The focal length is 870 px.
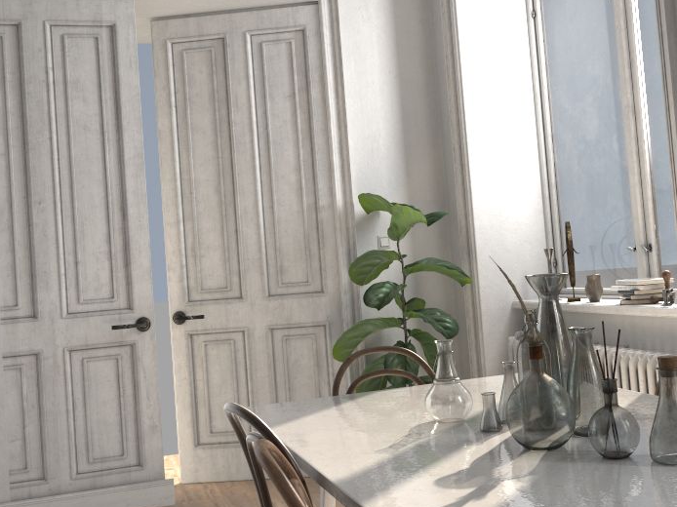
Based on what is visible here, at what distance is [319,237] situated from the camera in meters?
5.15

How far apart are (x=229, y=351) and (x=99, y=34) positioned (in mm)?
1970

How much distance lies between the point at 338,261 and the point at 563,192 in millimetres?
1372

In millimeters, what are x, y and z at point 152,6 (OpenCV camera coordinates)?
(-1089, -1451, 5060)

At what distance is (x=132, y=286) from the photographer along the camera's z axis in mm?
4799

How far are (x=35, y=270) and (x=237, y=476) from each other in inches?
66.1

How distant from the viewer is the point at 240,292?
5.21 metres

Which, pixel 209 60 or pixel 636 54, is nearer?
pixel 636 54

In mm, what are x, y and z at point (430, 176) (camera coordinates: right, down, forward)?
(568, -472, 5297)

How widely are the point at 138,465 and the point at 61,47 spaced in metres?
2.33

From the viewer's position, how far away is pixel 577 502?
5.02 feet

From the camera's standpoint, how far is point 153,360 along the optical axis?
15.8 feet

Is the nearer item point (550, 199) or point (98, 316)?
point (98, 316)

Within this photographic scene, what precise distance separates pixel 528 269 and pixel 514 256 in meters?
0.11

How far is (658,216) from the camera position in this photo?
13.6 ft

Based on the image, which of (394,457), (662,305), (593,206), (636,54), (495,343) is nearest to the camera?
(394,457)

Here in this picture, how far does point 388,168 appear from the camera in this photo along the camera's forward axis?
522cm

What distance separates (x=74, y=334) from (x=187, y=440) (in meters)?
1.00

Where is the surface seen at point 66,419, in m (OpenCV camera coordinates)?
(-1.44, 0.88, 4.69)

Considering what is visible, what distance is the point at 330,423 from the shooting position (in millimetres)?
2490

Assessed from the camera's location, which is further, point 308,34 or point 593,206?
point 308,34

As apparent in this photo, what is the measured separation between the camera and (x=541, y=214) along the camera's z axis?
5088 mm

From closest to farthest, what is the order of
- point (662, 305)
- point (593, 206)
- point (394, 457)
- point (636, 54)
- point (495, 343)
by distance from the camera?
point (394, 457)
point (662, 305)
point (636, 54)
point (593, 206)
point (495, 343)
